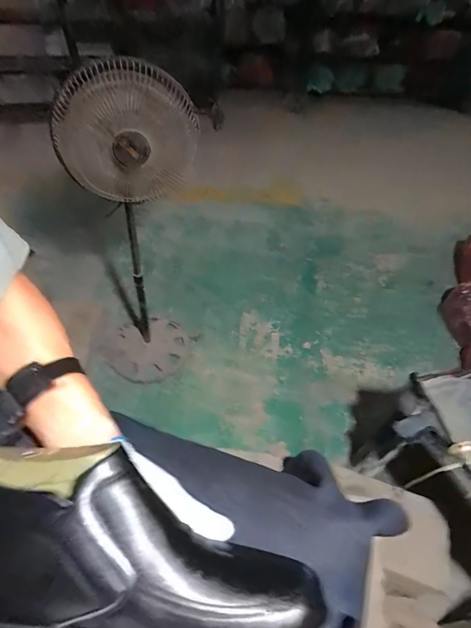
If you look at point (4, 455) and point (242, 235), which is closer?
point (4, 455)

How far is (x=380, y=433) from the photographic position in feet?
3.791

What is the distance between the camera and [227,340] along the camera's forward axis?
1472 millimetres

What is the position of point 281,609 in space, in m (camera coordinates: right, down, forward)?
(0.033, 0.208, 0.264)

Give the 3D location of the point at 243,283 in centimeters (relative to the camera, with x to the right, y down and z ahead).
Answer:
(4.0, -14.6, 180.9)

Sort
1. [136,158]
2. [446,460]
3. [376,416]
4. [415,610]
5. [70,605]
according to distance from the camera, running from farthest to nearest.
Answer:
[376,416] > [415,610] > [446,460] > [136,158] > [70,605]

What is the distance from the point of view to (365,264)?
1.807 metres

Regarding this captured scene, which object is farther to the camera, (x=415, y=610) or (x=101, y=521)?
(x=415, y=610)

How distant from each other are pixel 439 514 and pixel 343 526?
786mm

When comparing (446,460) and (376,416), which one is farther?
(376,416)

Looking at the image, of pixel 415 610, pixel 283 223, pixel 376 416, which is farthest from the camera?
pixel 283 223

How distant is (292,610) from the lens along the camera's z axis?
10.50 inches

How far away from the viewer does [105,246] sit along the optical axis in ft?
5.697

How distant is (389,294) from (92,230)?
4.589 ft

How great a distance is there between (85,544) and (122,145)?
652 mm

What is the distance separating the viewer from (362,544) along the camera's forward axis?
0.356 metres

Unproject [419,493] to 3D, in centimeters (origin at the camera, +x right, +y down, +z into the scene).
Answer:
(48.1, 46.9, 98.1)

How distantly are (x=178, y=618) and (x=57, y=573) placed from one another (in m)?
0.088

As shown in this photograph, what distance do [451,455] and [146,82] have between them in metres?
0.930

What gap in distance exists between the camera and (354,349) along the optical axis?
58.43 inches

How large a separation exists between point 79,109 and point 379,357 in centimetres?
126.2

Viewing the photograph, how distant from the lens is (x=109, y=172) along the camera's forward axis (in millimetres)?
734

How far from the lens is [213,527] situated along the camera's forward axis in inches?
12.59
